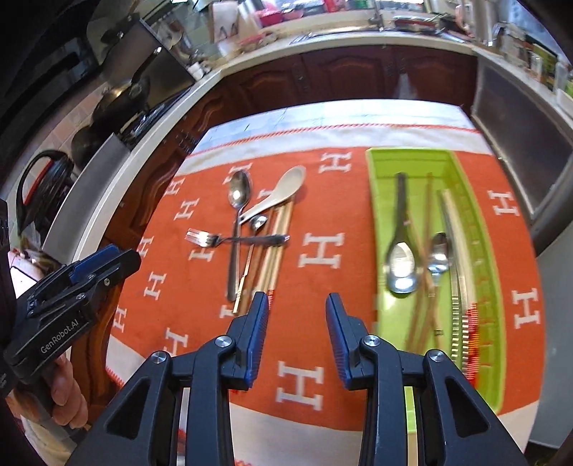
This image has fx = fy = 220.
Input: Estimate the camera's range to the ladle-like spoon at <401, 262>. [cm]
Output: About 21.0 centimeters
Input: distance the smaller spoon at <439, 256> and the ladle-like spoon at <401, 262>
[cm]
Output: About 4.4 centimeters
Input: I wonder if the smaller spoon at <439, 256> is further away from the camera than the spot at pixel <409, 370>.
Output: Yes
